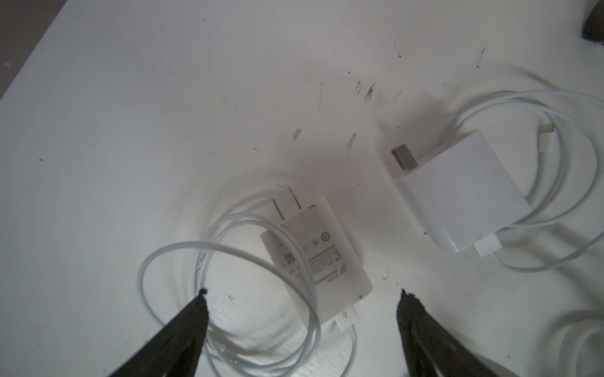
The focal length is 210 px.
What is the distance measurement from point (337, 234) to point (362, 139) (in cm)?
6.9

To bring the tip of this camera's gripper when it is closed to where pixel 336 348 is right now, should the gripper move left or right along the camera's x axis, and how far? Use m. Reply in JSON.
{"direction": "right", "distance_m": 0.025}

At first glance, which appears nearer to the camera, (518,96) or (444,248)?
(444,248)

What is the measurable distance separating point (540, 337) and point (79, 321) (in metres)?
0.312

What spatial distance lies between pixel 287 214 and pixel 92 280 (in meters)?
0.140

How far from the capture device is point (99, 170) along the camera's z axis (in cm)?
15.1

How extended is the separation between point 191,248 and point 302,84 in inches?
5.34

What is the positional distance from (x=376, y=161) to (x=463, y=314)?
114 mm

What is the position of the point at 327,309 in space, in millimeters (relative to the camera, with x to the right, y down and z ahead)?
(15, 67, 121)

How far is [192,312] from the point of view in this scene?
8.3 centimetres

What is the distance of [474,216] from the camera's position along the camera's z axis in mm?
119

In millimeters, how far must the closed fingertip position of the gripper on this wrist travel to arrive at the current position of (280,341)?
70

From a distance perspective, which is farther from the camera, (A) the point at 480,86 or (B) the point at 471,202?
(A) the point at 480,86

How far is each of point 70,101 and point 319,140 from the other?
0.185 metres

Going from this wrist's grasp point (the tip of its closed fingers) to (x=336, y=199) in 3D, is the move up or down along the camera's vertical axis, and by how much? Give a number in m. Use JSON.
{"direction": "up", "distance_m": 0.040}

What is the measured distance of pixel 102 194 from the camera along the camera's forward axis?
150mm

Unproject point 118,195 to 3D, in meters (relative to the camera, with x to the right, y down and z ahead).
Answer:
(-0.129, 0.008, 0.150)

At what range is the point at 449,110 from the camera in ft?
0.513

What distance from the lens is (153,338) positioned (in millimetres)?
70

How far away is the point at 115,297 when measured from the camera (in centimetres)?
14.4

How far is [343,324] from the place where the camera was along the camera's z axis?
132 millimetres

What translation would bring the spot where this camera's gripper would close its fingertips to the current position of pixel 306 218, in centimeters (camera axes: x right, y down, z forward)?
(0.4, -3.2, 3.1)

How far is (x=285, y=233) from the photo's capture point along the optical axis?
0.122 meters

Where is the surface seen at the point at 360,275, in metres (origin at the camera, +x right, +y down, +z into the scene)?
(0.035, 0.050, 0.123)
